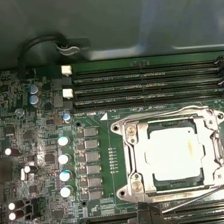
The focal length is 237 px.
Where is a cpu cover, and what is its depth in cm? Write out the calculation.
Location: (213, 148)
Opposite edges: (125, 162), (222, 146)
Span in the image = √((222 − 125)² + (162 − 146)²) = 98 px
Actual span ≈ 8.3 cm
Depth = focal length × actual span / span in the image = 237 × 8.3 / 98 = 20.1 cm
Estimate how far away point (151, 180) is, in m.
0.192
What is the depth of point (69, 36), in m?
0.180
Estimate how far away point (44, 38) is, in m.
0.170
